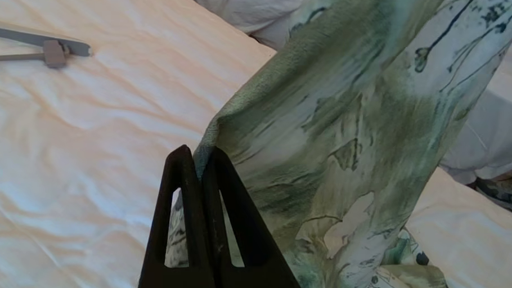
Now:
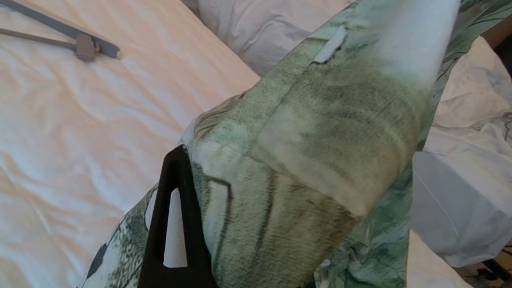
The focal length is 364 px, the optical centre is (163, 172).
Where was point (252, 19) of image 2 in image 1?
out of view
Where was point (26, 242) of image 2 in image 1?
[37, 280]
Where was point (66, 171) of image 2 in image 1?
[62, 195]
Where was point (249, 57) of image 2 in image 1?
[233, 6]
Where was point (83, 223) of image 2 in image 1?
[89, 246]
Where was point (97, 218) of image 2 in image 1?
[102, 237]
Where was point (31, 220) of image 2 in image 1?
[37, 257]
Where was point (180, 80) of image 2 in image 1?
[160, 62]
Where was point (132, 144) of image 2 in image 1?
[123, 148]
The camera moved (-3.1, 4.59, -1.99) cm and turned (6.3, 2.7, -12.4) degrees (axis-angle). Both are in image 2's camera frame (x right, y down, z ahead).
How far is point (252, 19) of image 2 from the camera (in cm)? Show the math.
Same point in image 1: out of view, so can't triangulate
Depth by eye ≈ 110.2 cm
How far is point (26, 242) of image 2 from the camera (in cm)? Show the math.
Same point in image 1: (37, 280)
Lens distortion: small
Corrected for the turn = (37, 280) rotated by (-6.3, -2.7, 12.4) degrees = (-13, 294)
Disparity in y = 294 − 242 = 52 px
Pixels from centre = 294 − 172 = 122 px
Depth = (focal length × move down − pixels from centre × move ahead) / disparity = (364 × 4.59 − 122 × (-1.99)) / 52 = (1670.76 − (-242.78)) / 52 = 1913.54 / 52 = 36.8 cm
